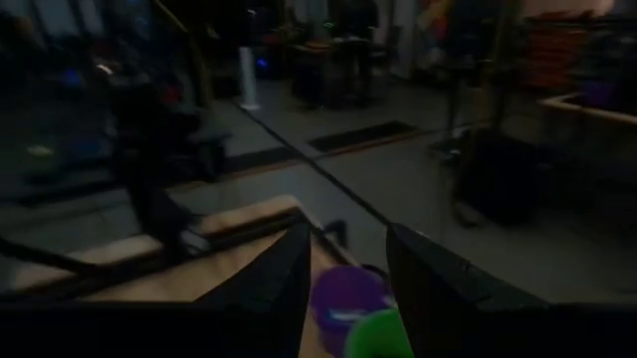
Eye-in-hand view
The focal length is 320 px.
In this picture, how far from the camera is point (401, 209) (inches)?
Approximately 100.6 in
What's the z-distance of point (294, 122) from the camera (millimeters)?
Approximately 4462 mm
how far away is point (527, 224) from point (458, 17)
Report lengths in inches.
Approximately 70.5 in
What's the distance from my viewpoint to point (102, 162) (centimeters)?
Approximately 120.7 cm
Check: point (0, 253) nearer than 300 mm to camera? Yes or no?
No
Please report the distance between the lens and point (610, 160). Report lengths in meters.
Approximately 2.501 m
